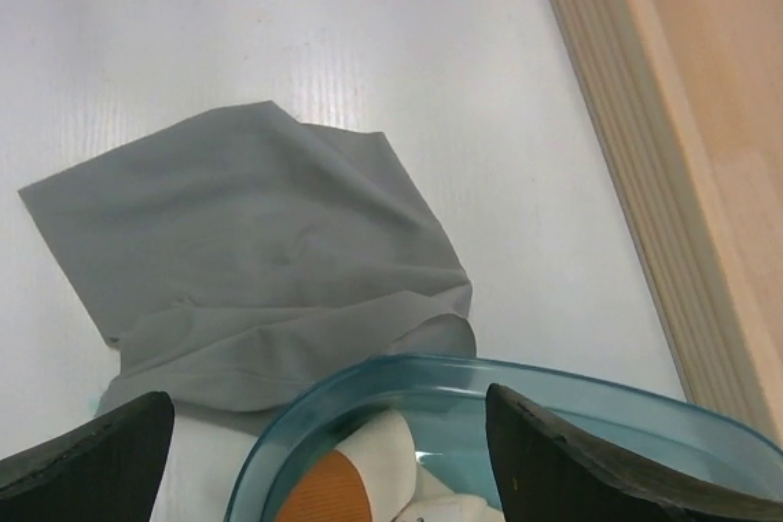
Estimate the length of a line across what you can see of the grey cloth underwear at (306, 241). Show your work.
True size ≈ 18.7 cm
Edge pixels: (82, 300), (429, 210)
Apparent size = √((429 − 82)² + (300 − 210)²) = 358 px
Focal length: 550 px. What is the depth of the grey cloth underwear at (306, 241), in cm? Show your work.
Depth = focal length × true size ÷ apparent size = 550 × 18.7 ÷ 358 = 28.7 cm
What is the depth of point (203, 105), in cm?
28.9
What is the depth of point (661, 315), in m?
0.311
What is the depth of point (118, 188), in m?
0.278
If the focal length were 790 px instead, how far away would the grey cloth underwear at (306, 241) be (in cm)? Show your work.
Depth = focal length × true size ÷ apparent size = 790 × 18.7 ÷ 358 = 41.3 cm
